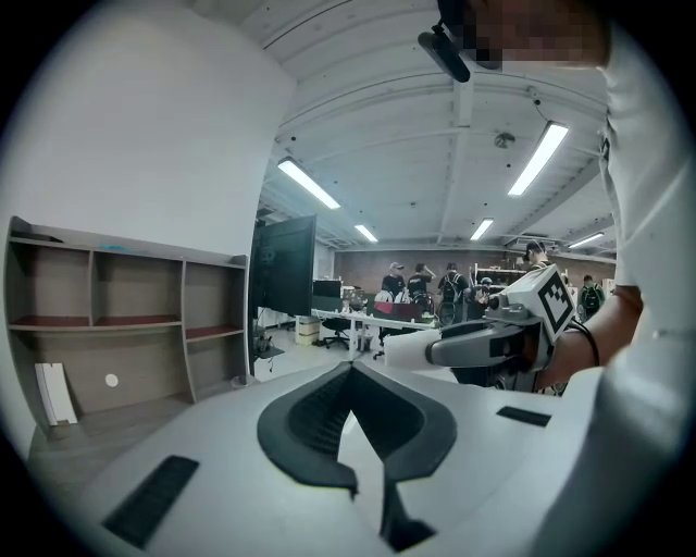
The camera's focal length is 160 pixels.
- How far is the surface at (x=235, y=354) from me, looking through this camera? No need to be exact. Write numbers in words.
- sixty-six centimetres
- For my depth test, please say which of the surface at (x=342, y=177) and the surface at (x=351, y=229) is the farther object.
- the surface at (x=351, y=229)
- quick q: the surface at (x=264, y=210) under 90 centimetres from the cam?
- no
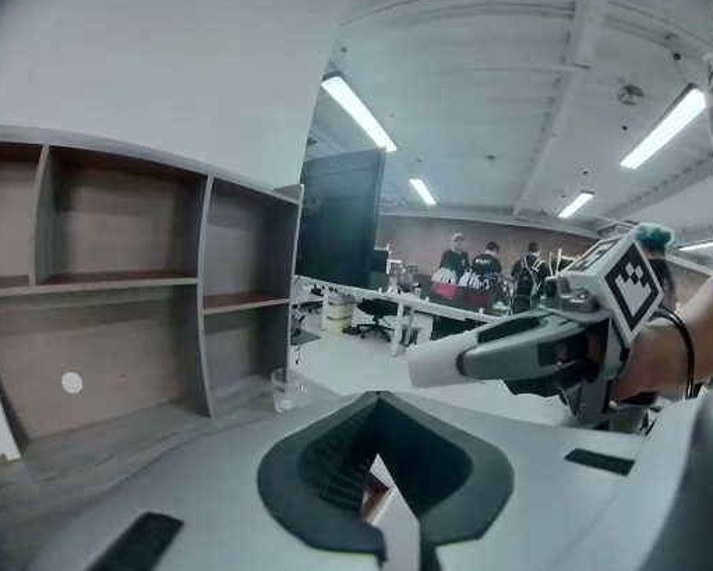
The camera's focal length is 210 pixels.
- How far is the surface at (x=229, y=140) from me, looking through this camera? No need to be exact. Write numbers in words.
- forty-six centimetres
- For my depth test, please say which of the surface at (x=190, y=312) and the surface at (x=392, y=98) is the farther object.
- the surface at (x=392, y=98)
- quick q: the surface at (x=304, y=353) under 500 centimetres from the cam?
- yes
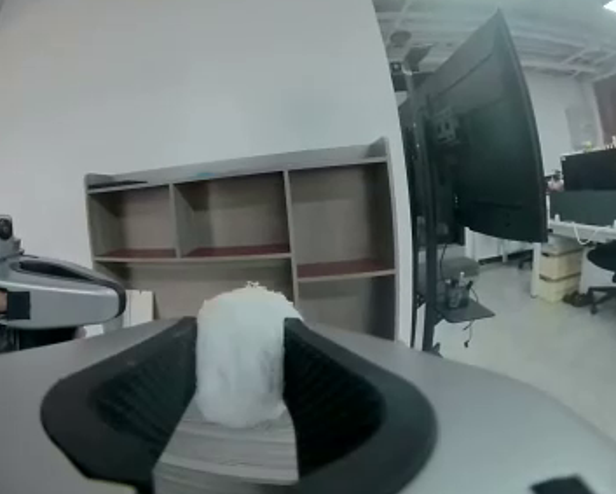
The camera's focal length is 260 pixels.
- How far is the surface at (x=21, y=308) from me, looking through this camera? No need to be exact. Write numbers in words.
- ten centimetres
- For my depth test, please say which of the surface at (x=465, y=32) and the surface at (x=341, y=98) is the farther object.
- the surface at (x=465, y=32)
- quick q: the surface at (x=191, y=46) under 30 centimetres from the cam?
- no
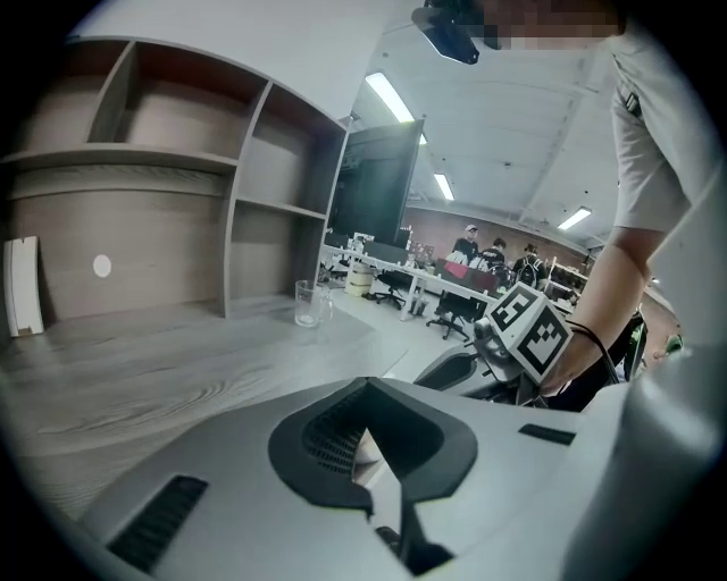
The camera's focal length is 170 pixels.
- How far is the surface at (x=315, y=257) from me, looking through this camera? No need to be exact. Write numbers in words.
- fifty-one centimetres
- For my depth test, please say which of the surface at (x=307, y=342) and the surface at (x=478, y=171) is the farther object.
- the surface at (x=478, y=171)
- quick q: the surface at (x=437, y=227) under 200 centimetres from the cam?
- no
